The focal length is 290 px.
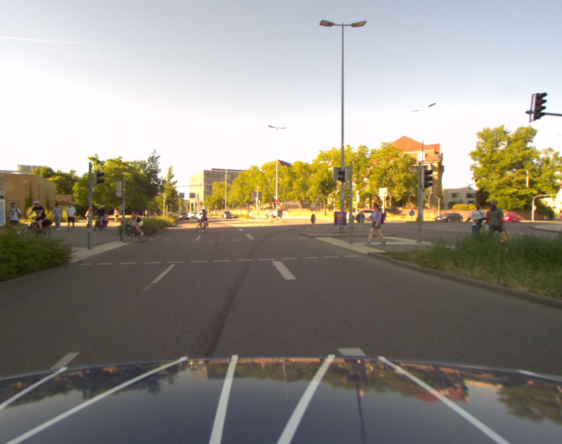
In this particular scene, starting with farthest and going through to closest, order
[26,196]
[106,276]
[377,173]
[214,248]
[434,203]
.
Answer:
[434,203], [377,173], [26,196], [214,248], [106,276]

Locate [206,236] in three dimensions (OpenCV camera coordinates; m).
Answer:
(-4.88, 0.93, 17.70)

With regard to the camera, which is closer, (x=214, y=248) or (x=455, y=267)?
(x=455, y=267)

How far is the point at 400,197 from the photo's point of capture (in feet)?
234

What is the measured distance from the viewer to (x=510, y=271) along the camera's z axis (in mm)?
7392

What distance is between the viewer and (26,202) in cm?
3125

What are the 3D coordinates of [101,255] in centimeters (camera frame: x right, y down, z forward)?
(-685, 129, 988)

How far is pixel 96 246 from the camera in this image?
1197 cm

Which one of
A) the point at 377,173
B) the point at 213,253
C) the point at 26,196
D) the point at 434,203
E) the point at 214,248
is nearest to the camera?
the point at 213,253

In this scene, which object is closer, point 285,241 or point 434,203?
point 285,241

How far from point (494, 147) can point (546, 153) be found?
937 cm

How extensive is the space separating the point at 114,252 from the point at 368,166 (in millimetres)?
78265

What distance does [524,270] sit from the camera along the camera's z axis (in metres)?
7.93

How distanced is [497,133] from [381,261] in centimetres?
8720

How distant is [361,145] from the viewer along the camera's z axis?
7865 cm

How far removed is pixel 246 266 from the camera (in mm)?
8480

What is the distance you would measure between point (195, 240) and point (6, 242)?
986 cm

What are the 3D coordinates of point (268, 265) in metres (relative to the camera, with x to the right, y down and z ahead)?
(-0.47, 1.30, 8.67)

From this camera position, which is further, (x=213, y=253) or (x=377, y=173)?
(x=377, y=173)

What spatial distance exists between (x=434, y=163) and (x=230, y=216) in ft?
195

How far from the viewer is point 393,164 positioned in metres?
77.0

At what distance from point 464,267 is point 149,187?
18.4m

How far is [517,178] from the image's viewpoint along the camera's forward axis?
6943 cm
